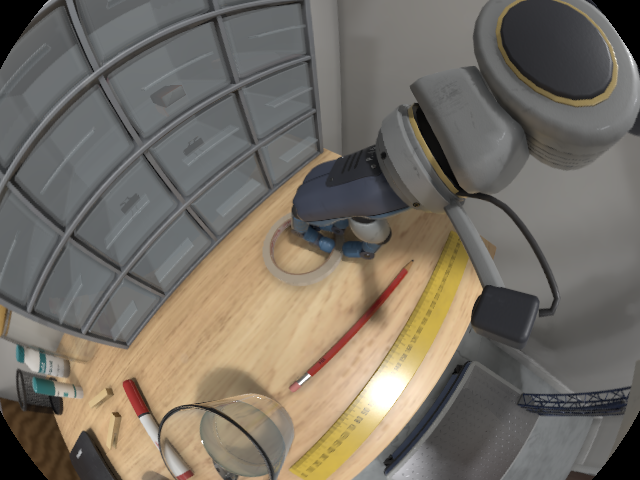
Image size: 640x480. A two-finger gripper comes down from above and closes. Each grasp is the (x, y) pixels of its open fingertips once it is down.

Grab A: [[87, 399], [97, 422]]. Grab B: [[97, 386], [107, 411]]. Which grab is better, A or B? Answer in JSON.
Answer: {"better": "B", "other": "misses"}

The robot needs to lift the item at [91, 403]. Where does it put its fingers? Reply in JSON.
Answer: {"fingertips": [[99, 389], [106, 409]]}

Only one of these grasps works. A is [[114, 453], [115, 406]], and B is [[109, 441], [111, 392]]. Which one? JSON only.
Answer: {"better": "A", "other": "finger_hits_object"}

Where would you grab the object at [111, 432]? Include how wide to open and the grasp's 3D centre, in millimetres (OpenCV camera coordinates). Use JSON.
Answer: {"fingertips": [[106, 416], [126, 443]], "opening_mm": 53, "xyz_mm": [-274, 255, 114]}

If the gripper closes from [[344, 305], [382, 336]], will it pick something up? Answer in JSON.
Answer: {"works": true}

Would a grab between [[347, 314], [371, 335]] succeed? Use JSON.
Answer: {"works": true}

